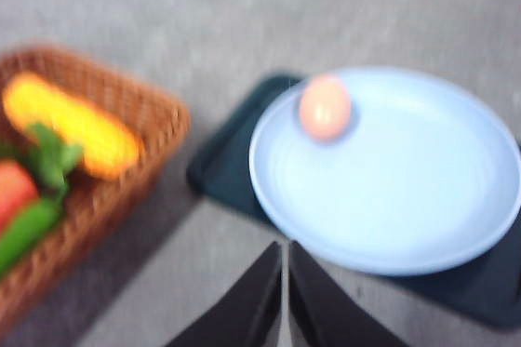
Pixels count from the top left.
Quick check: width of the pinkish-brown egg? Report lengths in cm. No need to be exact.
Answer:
4 cm
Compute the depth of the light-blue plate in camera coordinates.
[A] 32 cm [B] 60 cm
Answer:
[A] 32 cm
